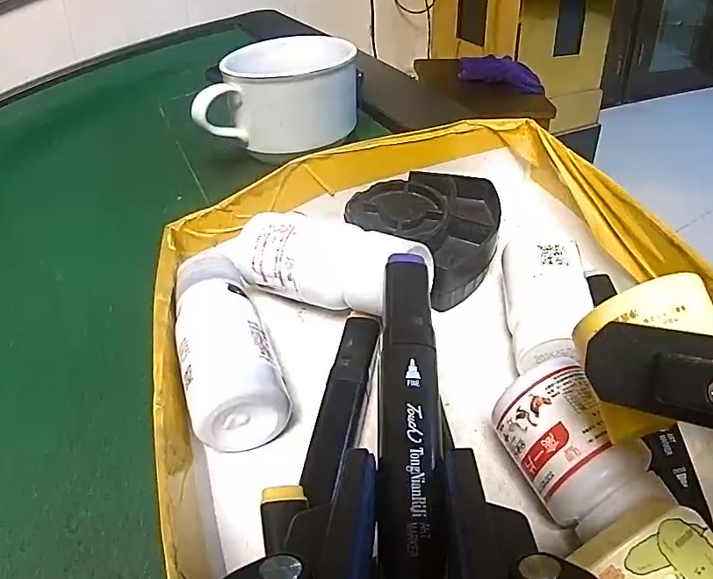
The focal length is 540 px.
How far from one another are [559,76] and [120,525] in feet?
5.238

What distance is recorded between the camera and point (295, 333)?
211 millimetres

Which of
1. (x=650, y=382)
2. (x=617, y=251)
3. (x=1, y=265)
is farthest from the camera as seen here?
(x=1, y=265)

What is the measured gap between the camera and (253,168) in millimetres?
339

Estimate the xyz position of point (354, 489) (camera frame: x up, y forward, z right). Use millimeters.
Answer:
(-39, 100, -1)

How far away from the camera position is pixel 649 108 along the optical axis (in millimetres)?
2281

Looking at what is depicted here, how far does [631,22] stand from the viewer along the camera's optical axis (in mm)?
2046

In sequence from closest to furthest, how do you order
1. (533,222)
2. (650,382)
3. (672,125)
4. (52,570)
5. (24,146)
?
(650,382)
(52,570)
(533,222)
(24,146)
(672,125)

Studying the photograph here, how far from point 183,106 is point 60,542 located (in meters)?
0.372

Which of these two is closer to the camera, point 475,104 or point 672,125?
point 475,104

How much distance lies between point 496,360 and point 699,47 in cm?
320.6

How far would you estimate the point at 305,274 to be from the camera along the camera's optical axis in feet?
0.650

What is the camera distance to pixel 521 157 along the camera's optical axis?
0.250 m

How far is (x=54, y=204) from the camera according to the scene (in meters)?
0.331

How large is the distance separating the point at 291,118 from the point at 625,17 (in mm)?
2393

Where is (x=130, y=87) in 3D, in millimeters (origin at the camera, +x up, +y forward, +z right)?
(207, 490, -232)

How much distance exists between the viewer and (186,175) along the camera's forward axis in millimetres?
340

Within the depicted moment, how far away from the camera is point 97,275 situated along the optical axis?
269mm

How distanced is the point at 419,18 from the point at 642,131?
1216 mm

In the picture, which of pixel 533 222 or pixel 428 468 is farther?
pixel 533 222

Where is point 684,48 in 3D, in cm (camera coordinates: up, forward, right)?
(135.9, 234.4, 174.2)

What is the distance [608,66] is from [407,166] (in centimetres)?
239.0

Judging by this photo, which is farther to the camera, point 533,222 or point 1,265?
point 1,265
